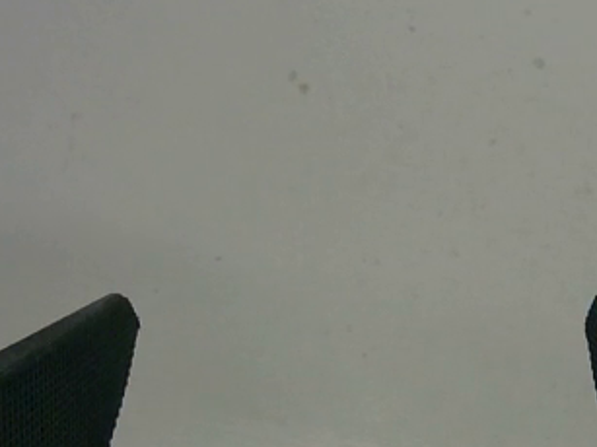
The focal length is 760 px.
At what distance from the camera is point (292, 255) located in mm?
458

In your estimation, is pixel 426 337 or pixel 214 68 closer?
pixel 426 337

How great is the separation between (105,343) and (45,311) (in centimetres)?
29.4

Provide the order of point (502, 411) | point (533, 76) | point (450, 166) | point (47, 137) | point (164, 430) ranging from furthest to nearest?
point (533, 76) > point (450, 166) > point (47, 137) > point (502, 411) > point (164, 430)

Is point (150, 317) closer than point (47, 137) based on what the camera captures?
Yes

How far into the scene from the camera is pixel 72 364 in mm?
133

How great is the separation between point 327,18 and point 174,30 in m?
0.105

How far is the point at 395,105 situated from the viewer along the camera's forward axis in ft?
1.676

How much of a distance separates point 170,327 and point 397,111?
206mm

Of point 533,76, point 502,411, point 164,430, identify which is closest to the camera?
point 164,430

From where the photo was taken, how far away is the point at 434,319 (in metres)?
0.453

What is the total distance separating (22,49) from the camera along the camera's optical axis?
487 mm

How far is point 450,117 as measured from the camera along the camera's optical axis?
51.3 cm

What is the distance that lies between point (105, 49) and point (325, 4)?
152mm

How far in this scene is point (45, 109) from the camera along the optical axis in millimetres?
473

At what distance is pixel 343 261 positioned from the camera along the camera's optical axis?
461 millimetres

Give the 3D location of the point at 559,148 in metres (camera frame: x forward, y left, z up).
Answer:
(0.517, -0.184, 0.053)

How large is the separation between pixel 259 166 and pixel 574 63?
256 millimetres

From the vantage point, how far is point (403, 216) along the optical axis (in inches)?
18.82

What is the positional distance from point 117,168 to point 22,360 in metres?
0.353

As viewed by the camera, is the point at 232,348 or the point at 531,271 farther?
the point at 531,271

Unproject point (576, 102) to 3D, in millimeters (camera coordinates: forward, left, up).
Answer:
(535, -203, 89)

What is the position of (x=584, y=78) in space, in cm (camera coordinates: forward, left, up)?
(54.6, -21.4, 10.9)
